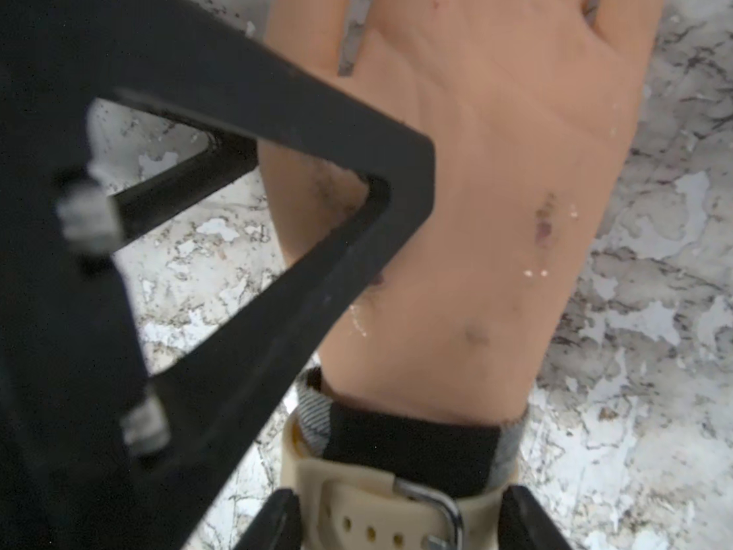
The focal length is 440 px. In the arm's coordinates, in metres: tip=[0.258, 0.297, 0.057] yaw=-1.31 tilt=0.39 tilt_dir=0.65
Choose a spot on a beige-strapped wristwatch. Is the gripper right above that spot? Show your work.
Beige-strapped wristwatch: pixel (373, 533)
Going straight down, the gripper lands at: (391, 517)
Gap right in the picture ~ -0.003 m
Gap up in the picture ~ 0.001 m
Picture right, in the arm's axes = (cos(yaw), sin(yaw)) = (cos(-1.31), sin(-1.31)) = (0.258, -0.966)
Picture up, in the arm's axes = (-sin(yaw), cos(yaw)) = (0.966, 0.258)
Move = gap right * picture right + gap up * picture up = -0.003 * (0.258, -0.966) + 0.001 * (0.966, 0.258) = (0.000, 0.003) m
Goal = tip + move = (0.258, 0.297) + (0.000, 0.003) = (0.258, 0.300) m
Length of the move = sqrt(0.000**2 + 0.003**2) = 0.003 m
Lined up (within 0.02 m)? 0.003 < 0.02, so yes
